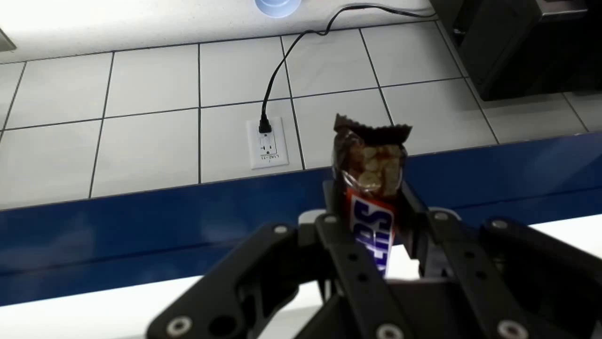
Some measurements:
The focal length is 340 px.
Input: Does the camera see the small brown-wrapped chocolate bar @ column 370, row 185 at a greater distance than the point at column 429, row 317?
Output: Yes
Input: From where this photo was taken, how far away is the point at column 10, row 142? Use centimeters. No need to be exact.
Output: 70 cm
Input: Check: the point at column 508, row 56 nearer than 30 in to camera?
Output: Yes
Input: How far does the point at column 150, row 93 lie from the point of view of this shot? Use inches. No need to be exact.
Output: 30 in
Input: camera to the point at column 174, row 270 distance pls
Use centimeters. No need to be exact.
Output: 24 cm
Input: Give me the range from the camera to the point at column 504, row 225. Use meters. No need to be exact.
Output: 0.12 m
